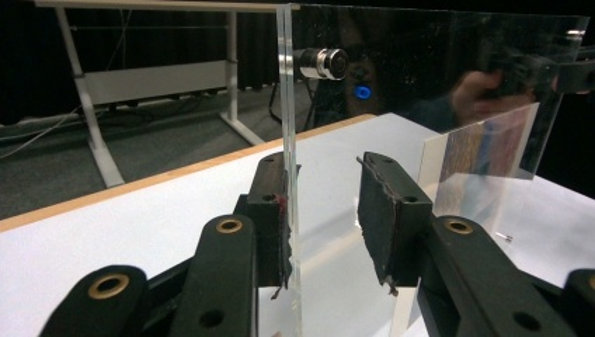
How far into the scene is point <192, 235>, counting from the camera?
~0.327 m
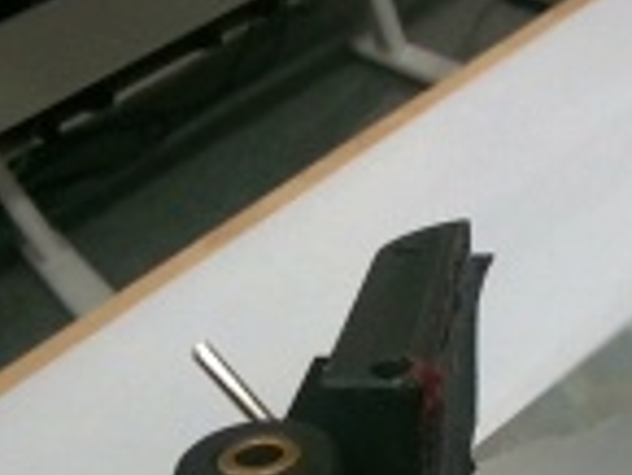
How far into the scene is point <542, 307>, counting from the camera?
~0.317 m
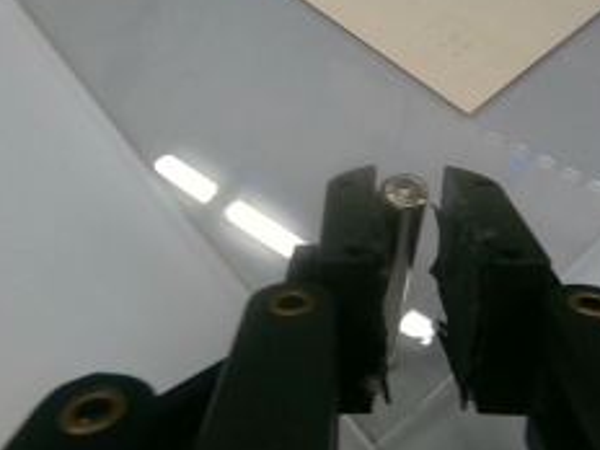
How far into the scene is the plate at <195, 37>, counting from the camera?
~0.203 m
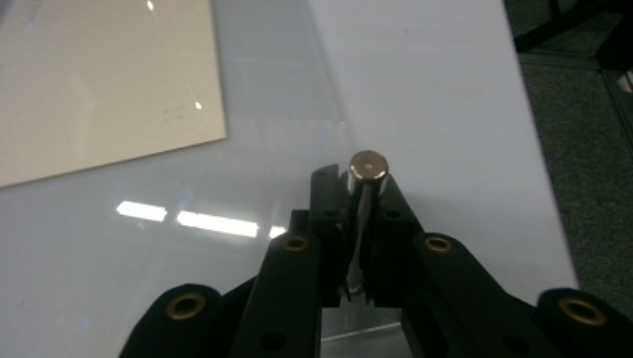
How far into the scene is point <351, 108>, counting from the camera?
~0.161 m
